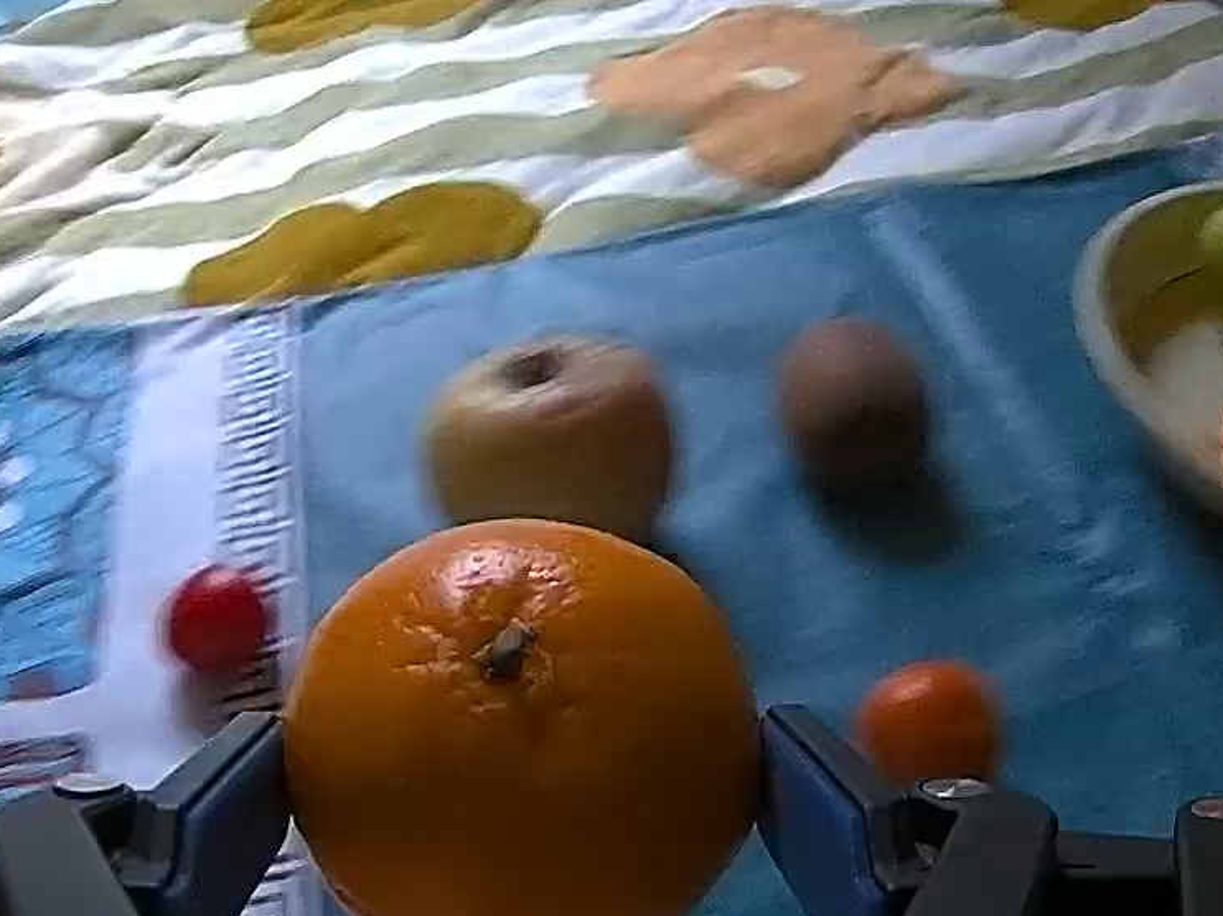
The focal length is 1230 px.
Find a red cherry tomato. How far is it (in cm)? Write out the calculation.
Pixel: (220, 612)
Endpoints: (216, 565), (216, 674)
Size in the image = 674 - 565 = 109 px
Physical size ~ 3.0 cm
Depth = focal length * physical size / size in the image = 1230 * 3.0 / 109 = 33.9 cm
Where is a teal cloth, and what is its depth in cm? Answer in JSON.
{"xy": [1154, 679], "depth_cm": 29.3}
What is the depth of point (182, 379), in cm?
44.3
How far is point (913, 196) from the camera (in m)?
0.477
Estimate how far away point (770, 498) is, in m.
0.366
